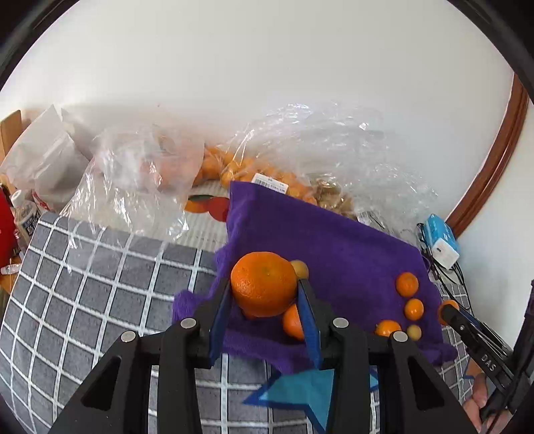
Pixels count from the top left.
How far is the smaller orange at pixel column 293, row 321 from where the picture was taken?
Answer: 17.1 centimeters.
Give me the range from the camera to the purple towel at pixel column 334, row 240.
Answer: 30.2 centimeters.
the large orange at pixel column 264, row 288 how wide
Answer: 3.6 centimeters.
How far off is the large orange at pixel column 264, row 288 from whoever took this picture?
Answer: 10.5 centimeters.
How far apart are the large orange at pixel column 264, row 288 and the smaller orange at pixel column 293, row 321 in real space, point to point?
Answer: 8.7 centimeters.
